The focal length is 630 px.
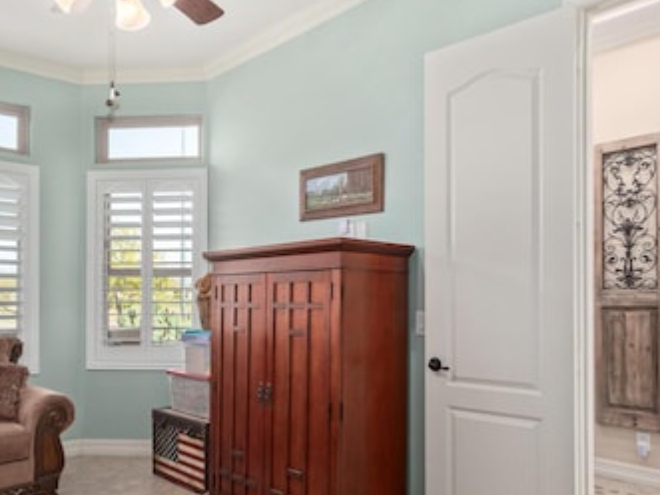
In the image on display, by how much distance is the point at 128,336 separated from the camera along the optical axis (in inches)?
200

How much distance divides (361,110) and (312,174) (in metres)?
0.56

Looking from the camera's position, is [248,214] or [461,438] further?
[248,214]

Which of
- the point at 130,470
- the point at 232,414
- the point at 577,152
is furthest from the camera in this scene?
the point at 130,470

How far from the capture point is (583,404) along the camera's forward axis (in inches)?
111

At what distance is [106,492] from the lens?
4.05 m

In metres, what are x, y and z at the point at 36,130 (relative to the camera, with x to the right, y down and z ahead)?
(-2.43, -0.96, 5.04)

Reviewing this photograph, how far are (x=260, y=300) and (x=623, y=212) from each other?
2833 mm

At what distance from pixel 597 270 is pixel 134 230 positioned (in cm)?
364

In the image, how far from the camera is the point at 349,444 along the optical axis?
3153 millimetres

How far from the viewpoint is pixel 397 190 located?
3696 mm

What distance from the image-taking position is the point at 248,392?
3683 mm

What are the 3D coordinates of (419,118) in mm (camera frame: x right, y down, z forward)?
(489, -713, 3582)

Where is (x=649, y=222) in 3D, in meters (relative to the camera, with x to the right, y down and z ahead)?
(2.23, -0.17, 4.62)

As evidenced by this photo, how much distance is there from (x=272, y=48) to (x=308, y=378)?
8.43ft

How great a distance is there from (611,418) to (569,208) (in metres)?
2.53

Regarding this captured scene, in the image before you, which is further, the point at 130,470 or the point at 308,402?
the point at 130,470

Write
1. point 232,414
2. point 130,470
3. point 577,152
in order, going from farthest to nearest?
point 130,470 → point 232,414 → point 577,152

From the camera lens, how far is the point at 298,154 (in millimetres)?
4385

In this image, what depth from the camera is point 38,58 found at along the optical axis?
5.02 meters

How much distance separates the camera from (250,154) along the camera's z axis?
4809mm

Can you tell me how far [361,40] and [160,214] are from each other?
2223mm

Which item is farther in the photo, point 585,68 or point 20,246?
point 20,246
